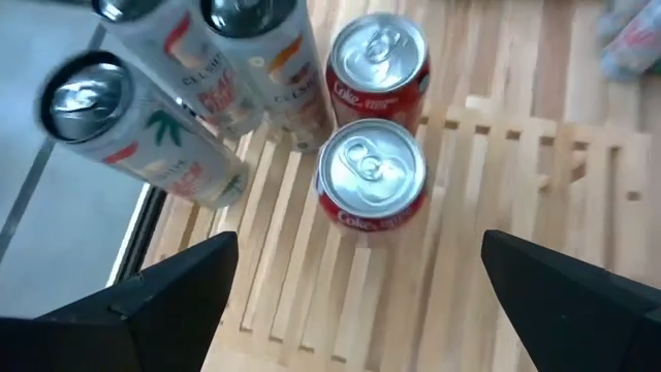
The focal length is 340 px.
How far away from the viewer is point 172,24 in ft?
0.634

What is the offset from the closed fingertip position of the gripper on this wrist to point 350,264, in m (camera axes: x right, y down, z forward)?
(0.005, 0.045, 0.174)

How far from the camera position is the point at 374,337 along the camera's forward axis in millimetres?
266

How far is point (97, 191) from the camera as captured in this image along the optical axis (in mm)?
1478

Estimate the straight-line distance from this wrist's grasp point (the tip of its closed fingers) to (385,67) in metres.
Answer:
0.119

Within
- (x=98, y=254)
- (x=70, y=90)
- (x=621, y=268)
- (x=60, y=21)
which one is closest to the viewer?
(x=70, y=90)

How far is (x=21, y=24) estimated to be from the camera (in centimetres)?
181.7

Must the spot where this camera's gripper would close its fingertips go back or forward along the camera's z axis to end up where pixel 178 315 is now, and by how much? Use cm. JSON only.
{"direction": "back", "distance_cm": 3.6}

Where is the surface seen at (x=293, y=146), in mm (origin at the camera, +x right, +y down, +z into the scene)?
(-34, -38, 297)

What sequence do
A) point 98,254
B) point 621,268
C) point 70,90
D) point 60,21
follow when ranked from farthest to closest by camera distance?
point 60,21, point 98,254, point 621,268, point 70,90

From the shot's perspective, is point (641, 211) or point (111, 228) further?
point (111, 228)

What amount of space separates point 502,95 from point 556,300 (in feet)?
1.555

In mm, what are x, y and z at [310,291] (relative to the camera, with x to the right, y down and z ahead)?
(-19, 87, 282)

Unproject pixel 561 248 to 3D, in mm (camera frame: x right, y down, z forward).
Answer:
(182, 48, 263)

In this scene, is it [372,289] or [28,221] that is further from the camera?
[28,221]

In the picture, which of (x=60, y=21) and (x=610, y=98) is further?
(x=60, y=21)

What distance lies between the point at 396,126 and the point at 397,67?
3.6 cm

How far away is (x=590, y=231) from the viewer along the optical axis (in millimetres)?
264

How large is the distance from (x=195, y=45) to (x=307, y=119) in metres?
0.089

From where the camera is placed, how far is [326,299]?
279 mm

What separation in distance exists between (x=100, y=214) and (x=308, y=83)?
1591 millimetres

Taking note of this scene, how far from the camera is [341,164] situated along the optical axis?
0.581 feet

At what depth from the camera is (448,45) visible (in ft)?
1.681

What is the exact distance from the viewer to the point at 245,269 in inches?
11.54

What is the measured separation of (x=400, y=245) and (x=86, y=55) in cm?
24.7

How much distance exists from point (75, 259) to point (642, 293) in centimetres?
179.0

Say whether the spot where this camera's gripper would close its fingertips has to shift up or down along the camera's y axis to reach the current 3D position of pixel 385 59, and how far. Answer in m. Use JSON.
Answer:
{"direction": "up", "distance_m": 0.093}
